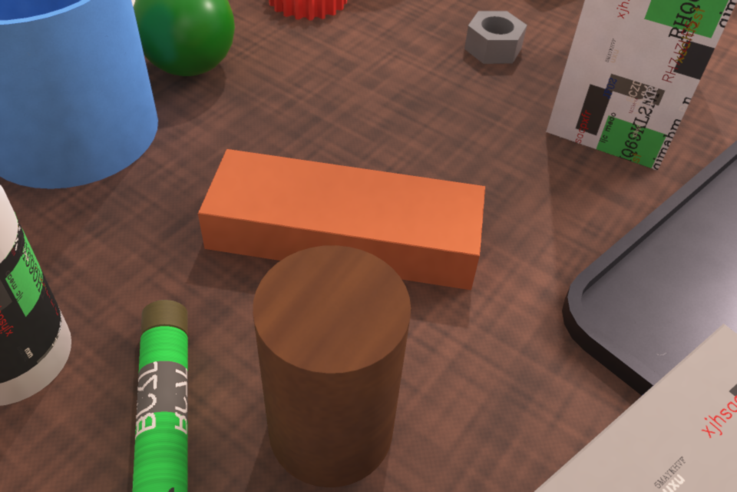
**Question:** between the nut at (495,44) and the block at (345,214) which is further from camera
(a) the block
(b) the nut
**Answer:** (b)

**Question:** In the actual world, the cylinder at (331,360) is how far from the block at (345,214)?
(a) 6 cm
(b) 12 cm
**Answer:** (b)

**Question:** How far away does the cylinder at (331,360) sit from the point where this was shot?
(a) 21 cm
(b) 10 cm
**Answer:** (a)

**Question:** Say which is nearer to the lens: point (637,364) or point (66,153).
(a) point (637,364)
(b) point (66,153)
**Answer:** (a)

